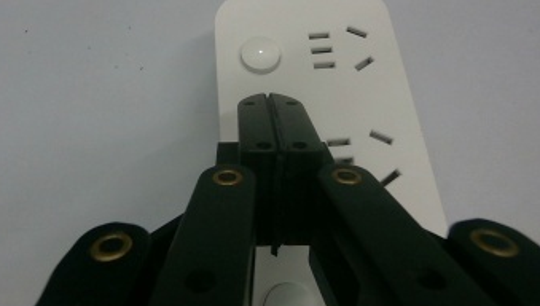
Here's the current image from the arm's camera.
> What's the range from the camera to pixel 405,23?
17.3 centimeters
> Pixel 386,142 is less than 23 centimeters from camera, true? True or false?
True
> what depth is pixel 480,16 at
17.6 centimeters
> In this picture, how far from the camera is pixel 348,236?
6.4 centimeters
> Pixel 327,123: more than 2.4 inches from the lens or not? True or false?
True
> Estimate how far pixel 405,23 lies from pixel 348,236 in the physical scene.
14.4 centimeters
